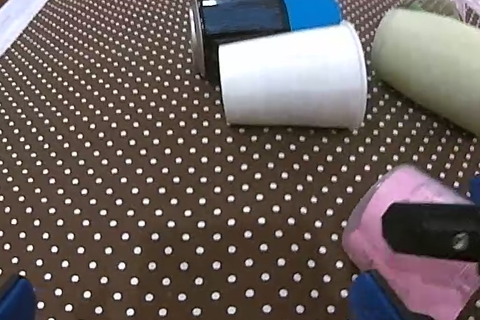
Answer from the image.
the pink cup at column 438, row 289 depth from viewpoint - 12 centimeters
width (the white cup at column 302, row 76) - 6 centimeters
Euclidean the pink cup at column 438, row 289–the white cup at column 302, row 76 - 14 centimeters
